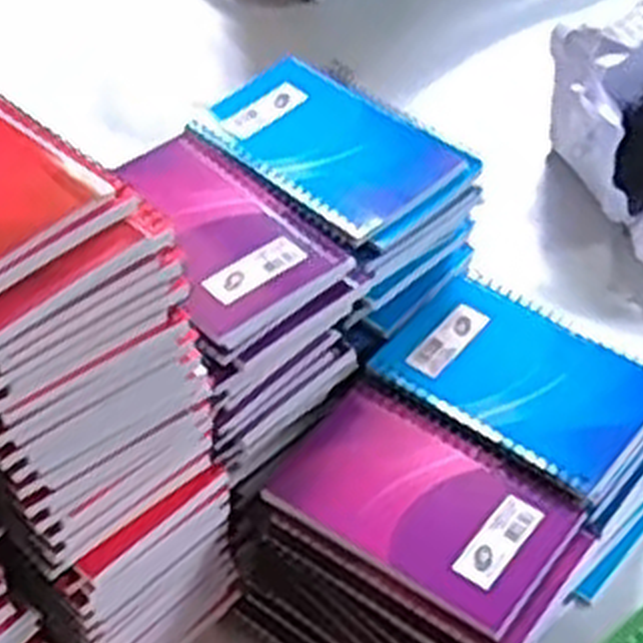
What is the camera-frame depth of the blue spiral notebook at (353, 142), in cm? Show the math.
Opposite edges: (247, 82), (434, 214)
True size across the line of sight ≈ 12.1 cm
Apparent size = √((434 − 247)² + (214 − 82)²) = 229 px
Focal length ≈ 1170 px
Depth = focal length × true size ÷ apparent size = 1170 × 12.1 ÷ 229 = 61.8 cm
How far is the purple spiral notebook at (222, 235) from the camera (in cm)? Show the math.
Opposite edges: (161, 144), (288, 318)
True size across the line of sight ≈ 10.6 cm
Apparent size = √((288 − 161)² + (318 − 144)²) = 215 px
Depth = focal length × true size ÷ apparent size = 1170 × 10.6 ÷ 215 = 57.7 cm
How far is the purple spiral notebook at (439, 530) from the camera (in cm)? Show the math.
Opposite edges: (302, 438), (540, 584)
True size across the line of sight ≈ 13.0 cm
Apparent size = √((540 − 302)² + (584 − 438)²) = 279 px
Depth = focal length × true size ÷ apparent size = 1170 × 13.0 ÷ 279 = 54.5 cm
